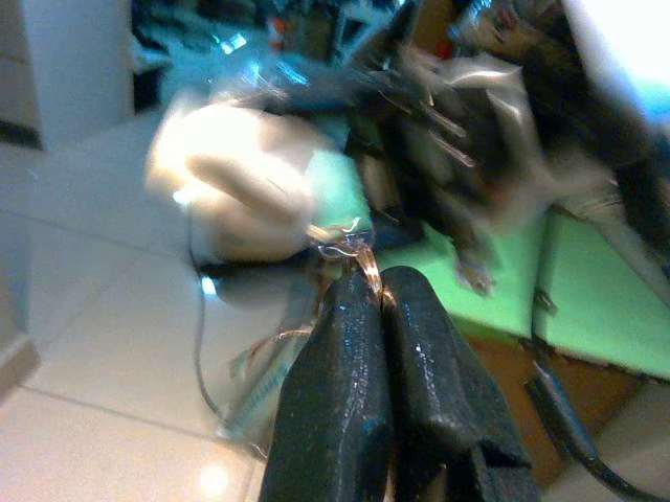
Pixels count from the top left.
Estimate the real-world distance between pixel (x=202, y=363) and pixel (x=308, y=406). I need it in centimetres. I get 98cm.
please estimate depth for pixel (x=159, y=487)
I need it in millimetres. Around 787mm.
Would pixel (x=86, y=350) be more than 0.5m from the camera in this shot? yes
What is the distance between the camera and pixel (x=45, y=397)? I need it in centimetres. Around 85cm.
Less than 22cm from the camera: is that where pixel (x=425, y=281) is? yes
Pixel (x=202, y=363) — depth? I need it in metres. Around 0.96m.
